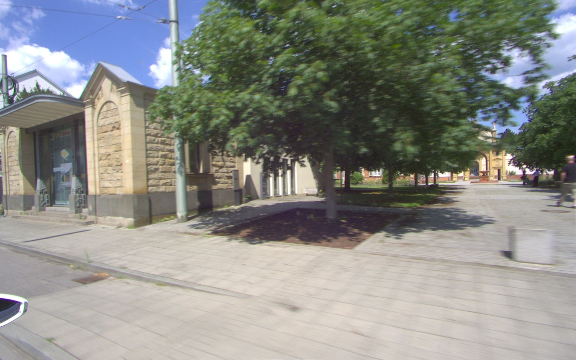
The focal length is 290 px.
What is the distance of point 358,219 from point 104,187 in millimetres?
8957

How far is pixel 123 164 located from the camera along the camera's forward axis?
9822mm

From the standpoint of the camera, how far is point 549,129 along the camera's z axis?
25572 millimetres

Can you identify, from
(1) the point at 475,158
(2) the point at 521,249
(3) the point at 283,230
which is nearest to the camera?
(2) the point at 521,249

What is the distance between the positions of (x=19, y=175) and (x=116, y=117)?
30.1 ft

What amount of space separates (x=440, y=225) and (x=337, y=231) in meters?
2.97

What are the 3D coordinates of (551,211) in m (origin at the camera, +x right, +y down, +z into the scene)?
(8.92, 0.85, 9.98)

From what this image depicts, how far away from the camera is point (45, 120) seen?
12717 mm

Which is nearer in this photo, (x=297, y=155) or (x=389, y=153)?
(x=389, y=153)

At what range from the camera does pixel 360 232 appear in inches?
299

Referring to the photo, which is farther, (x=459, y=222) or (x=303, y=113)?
(x=459, y=222)

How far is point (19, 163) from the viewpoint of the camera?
48.2ft

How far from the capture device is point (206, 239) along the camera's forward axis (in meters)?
7.37

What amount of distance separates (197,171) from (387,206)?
27.8 ft

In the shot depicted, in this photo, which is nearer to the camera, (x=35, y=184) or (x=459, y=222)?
(x=459, y=222)

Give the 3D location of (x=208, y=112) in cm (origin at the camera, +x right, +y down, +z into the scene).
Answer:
(-148, -130, 546)

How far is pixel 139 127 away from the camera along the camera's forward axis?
380 inches

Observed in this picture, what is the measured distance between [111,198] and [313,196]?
1214 cm

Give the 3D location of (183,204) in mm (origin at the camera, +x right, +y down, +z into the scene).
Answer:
(-3570, 606, 10001)

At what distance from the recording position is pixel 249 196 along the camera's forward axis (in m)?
16.2

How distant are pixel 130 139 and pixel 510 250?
33.7 feet

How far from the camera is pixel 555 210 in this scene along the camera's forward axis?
10.2 meters

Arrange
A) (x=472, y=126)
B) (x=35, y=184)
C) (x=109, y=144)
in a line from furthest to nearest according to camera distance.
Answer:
(x=35, y=184), (x=109, y=144), (x=472, y=126)
